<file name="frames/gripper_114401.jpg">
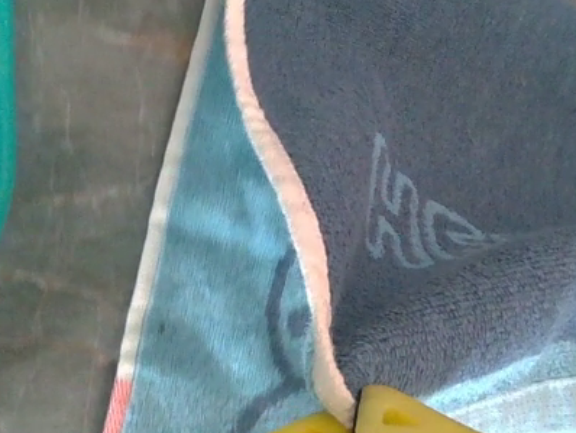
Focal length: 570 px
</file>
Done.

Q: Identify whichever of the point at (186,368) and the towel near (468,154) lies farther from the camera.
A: The towel near (468,154).
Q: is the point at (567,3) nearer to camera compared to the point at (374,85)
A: No.
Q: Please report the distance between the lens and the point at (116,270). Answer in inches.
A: 7.5 inches.
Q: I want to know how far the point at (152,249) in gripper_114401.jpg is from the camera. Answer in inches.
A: 7.6 inches.
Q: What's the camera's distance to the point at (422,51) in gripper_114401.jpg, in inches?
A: 8.8 inches.
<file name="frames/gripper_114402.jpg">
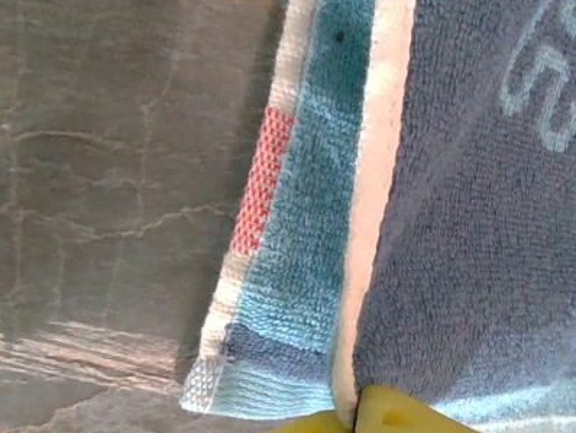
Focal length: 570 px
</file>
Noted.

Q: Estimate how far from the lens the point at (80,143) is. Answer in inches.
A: 4.3 inches.
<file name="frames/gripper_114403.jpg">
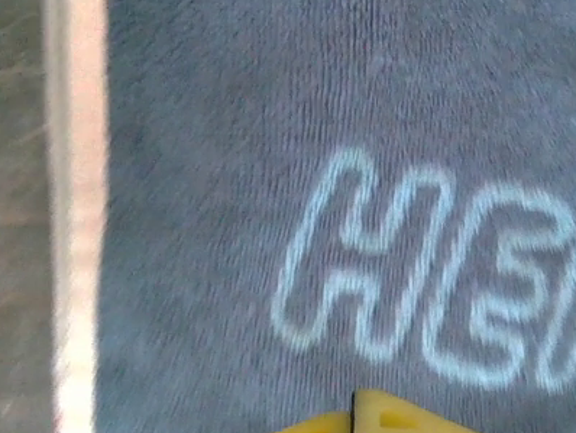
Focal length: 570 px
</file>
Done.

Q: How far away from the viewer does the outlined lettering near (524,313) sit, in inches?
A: 5.8 inches.
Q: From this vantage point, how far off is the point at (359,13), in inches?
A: 4.9 inches.
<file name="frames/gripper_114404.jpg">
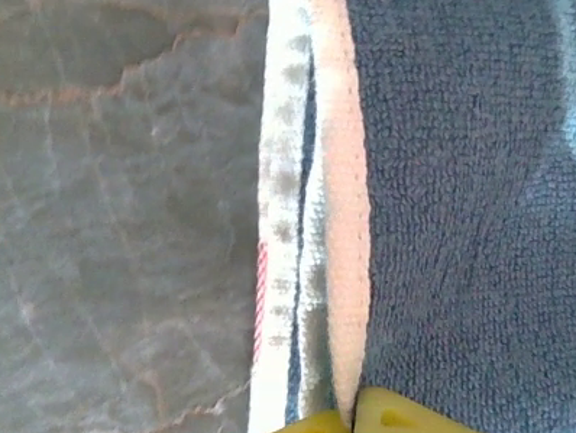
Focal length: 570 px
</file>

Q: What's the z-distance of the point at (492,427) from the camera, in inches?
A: 4.3 inches.
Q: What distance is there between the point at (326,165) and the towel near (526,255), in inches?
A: 2.0 inches.
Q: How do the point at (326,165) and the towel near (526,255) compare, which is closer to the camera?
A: The point at (326,165).
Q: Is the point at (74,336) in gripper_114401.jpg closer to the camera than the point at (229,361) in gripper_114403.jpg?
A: No.
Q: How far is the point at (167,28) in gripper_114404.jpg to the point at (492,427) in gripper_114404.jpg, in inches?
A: 4.0 inches.
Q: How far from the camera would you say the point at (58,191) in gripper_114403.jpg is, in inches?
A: 4.8 inches.
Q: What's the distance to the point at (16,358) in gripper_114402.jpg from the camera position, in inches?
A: 4.6 inches.
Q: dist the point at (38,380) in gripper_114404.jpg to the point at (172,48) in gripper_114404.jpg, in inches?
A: 2.9 inches.
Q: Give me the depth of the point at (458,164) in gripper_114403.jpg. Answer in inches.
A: 5.3 inches.
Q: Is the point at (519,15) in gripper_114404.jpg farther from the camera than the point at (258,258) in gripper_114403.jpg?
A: No.
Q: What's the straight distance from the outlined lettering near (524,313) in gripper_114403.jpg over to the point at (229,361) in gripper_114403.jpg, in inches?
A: 3.1 inches.
